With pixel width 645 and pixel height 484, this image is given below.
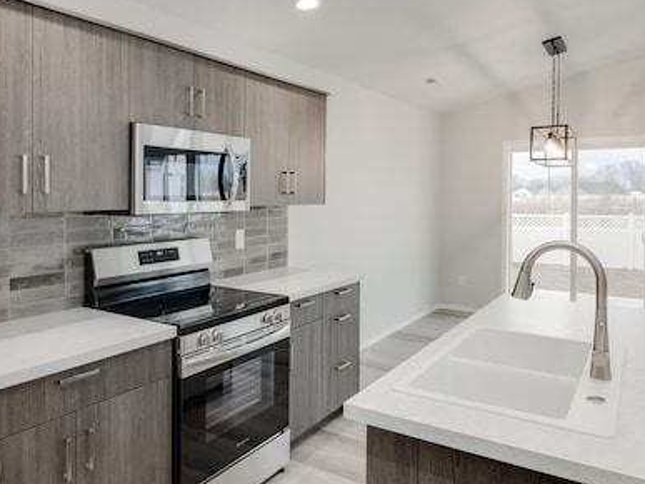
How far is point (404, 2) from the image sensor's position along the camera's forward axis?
2.89 metres

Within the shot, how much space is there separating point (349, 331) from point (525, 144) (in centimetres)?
362

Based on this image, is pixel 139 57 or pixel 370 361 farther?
pixel 370 361

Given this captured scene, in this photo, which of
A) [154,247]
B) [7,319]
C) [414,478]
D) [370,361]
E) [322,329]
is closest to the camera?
[414,478]

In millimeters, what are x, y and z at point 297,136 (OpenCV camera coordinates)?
(-160, -685, 3257)

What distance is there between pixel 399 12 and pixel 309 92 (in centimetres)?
76

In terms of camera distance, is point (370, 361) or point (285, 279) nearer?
point (285, 279)

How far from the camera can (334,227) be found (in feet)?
13.8

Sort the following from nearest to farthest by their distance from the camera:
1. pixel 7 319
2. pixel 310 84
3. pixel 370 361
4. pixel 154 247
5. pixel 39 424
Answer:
1. pixel 39 424
2. pixel 7 319
3. pixel 154 247
4. pixel 310 84
5. pixel 370 361

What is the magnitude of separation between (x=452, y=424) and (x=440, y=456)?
0.42 feet

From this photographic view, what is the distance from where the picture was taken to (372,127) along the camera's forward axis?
4711 mm

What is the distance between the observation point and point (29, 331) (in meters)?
2.00

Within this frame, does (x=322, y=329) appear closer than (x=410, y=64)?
Yes

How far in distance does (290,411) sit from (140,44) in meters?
2.01

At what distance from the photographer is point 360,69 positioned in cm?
400

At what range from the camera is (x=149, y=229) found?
2656mm

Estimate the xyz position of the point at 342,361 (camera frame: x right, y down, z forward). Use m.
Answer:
(0.13, 0.75, 3.32)

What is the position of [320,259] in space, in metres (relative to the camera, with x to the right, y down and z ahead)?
(-0.01, 0.13, 4.08)

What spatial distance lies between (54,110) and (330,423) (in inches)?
96.7

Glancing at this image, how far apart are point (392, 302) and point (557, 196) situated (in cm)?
221

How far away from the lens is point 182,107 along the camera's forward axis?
245 cm

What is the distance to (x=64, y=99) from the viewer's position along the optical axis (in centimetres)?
196

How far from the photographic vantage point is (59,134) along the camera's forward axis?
1.96 m
